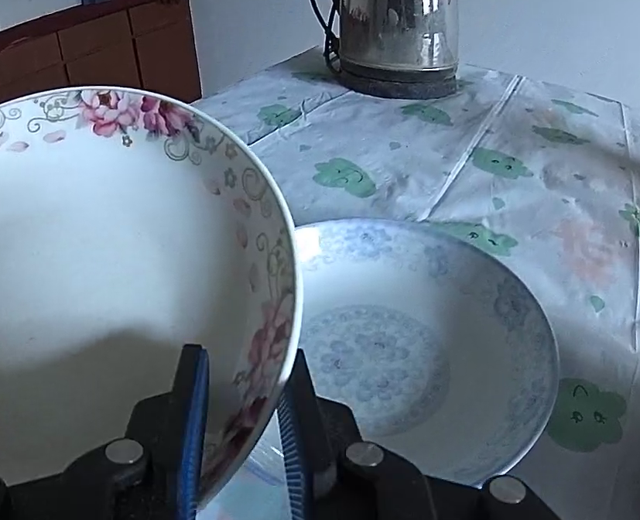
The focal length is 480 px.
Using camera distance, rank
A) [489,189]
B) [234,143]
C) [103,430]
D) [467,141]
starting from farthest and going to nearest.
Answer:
[467,141] > [489,189] > [234,143] > [103,430]

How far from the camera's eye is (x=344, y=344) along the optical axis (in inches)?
9.69

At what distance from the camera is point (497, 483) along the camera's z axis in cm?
7.3

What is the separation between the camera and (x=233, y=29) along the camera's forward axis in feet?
7.119

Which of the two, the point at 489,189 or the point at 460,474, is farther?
the point at 489,189

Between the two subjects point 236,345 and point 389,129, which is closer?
point 236,345

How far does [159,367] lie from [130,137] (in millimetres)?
90

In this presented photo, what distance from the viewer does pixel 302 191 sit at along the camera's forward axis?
1.228 ft

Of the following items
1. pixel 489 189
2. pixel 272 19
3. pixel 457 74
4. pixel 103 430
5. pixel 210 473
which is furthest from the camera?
pixel 272 19

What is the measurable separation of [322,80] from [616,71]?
1.426 m

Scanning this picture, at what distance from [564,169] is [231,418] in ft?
1.356

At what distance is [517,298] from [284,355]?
6.78 inches

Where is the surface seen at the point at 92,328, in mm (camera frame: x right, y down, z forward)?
(-74, 24, 143)

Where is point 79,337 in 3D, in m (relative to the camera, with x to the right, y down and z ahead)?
(-0.078, 0.027, 0.141)

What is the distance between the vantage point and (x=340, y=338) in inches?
9.80

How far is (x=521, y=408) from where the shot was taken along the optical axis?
19.5 cm

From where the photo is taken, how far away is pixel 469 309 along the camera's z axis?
0.257 m

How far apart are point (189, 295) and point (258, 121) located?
0.378 m

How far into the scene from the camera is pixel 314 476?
0.250 feet

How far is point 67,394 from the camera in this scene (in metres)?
0.129

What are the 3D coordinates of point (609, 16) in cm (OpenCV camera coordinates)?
(107.7, -82.2, 129.9)

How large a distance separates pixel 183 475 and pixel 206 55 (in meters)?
2.613

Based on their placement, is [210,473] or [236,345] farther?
[236,345]
